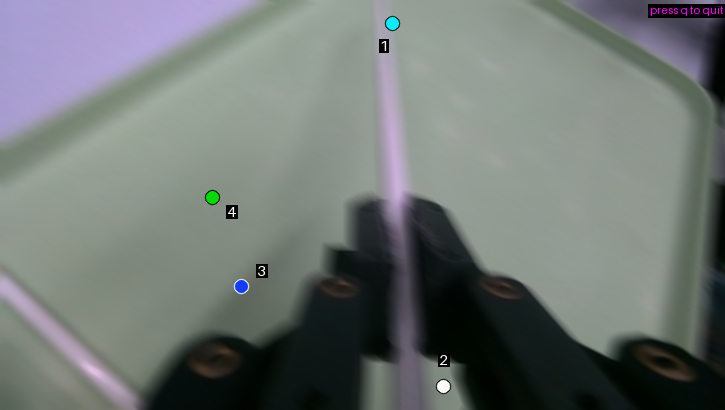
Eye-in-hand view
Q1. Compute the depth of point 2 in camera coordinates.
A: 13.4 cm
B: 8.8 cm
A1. A

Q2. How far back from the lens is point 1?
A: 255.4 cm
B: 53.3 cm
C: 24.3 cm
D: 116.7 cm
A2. C

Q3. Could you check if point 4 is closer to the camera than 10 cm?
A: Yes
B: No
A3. B

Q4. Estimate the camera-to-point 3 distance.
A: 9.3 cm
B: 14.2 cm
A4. B

